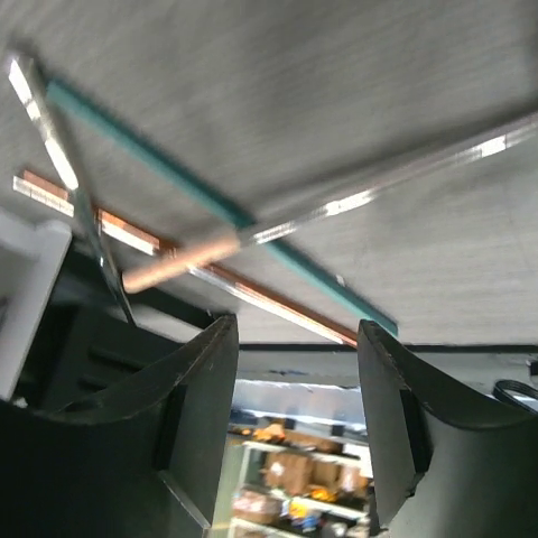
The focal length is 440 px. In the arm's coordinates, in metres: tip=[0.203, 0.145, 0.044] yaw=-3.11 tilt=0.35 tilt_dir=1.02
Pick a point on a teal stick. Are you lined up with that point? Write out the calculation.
Teal stick: at (213, 200)
Going straight down, the gripper lands at: (314, 237)
Error right in the image ~ -0.034 m
Error up in the image ~ 0.018 m
Image right, in the arm's axes = (cos(yaw), sin(yaw)) = (cos(-3.11), sin(-3.11)) = (-1.000, -0.032)
Image up, in the arm's axes = (-sin(yaw), cos(yaw)) = (0.032, -1.000)
Move = error right * image right + error up * image up = -0.034 * (-1.000, -0.032) + 0.018 * (0.032, -1.000) = (0.035, -0.017) m
New position = tip + move = (0.203, 0.145) + (0.035, -0.017) = (0.238, 0.128) m
Distance to move = sqrt(0.035**2 + (-0.017)**2) = 0.039 m
Lined up (within 0.02 m)? 0.039 >= 0.02, so no
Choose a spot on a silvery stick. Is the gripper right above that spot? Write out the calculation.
Silvery stick: at (426, 166)
Going straight down, the gripper lands at: (314, 237)
Error right in the image ~ 0.028 m
Error up in the image ~ 0.050 m
Image right, in the arm's axes = (cos(yaw), sin(yaw)) = (cos(-3.11), sin(-3.11)) = (-1.000, -0.032)
Image up, in the arm's axes = (-sin(yaw), cos(yaw)) = (0.032, -1.000)
Move = error right * image right + error up * image up = 0.028 * (-1.000, -0.032) + 0.050 * (0.032, -1.000) = (-0.026, -0.051) m
New position = tip + move = (0.203, 0.145) + (-0.026, -0.051) = (0.177, 0.094) m
Distance to move = sqrt((-0.026)**2 + (-0.051)**2) = 0.057 m
Lined up (within 0.02 m)? 0.057 >= 0.02, so no
